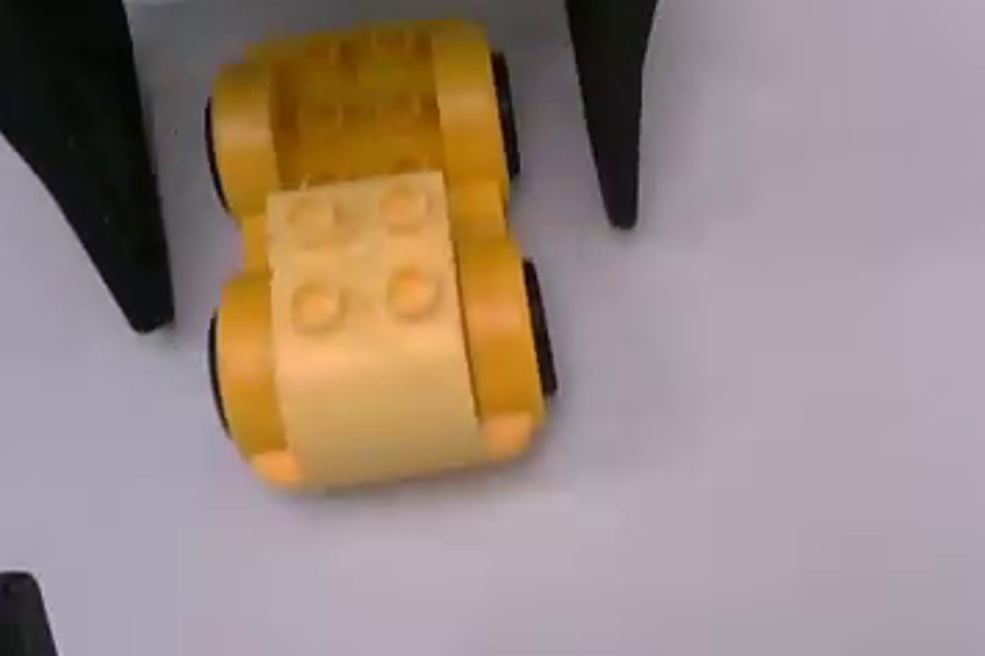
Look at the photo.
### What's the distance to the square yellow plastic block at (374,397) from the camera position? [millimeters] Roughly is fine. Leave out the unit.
181

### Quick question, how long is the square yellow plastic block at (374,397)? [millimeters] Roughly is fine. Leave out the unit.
52

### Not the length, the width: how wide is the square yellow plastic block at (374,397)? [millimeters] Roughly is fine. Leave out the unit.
31

